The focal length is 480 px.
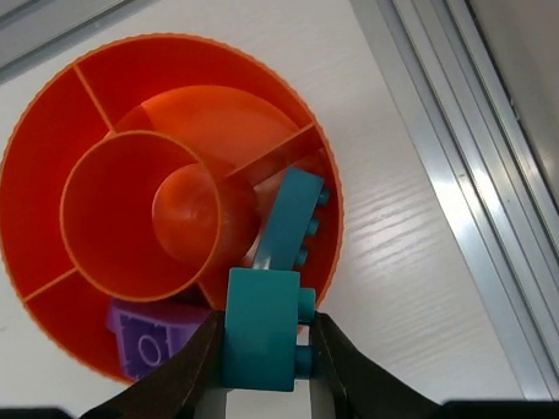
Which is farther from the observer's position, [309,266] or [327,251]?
[309,266]

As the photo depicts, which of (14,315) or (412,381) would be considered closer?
(412,381)

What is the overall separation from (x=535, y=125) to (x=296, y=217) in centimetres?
16.5

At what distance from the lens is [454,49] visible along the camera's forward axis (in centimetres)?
30.3

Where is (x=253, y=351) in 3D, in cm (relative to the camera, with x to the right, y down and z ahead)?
(-0.7, 3.7, 12.4)

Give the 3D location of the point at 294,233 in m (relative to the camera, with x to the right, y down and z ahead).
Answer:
(0.007, 0.012, 0.232)

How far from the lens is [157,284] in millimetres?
197

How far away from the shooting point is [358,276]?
283 mm

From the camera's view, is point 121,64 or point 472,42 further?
point 472,42

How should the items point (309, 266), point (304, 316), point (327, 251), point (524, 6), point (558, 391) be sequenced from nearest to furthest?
point (304, 316), point (327, 251), point (309, 266), point (524, 6), point (558, 391)

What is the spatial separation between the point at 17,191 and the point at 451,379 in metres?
0.252

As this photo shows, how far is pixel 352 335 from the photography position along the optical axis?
0.283 metres

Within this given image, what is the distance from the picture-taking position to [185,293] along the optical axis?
20.5 cm

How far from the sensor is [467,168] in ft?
0.978

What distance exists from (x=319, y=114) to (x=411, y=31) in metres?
0.080

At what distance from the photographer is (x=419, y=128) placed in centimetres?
29.7

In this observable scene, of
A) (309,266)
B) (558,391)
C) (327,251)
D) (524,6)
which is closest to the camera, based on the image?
(327,251)

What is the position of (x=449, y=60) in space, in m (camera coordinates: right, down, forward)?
(0.104, -0.091, 0.302)

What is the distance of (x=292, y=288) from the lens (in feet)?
0.424

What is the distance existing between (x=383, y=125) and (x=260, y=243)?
0.107m

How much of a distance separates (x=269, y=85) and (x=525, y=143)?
0.583 feet

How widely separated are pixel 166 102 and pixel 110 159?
0.280 feet

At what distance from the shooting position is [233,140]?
0.271 metres
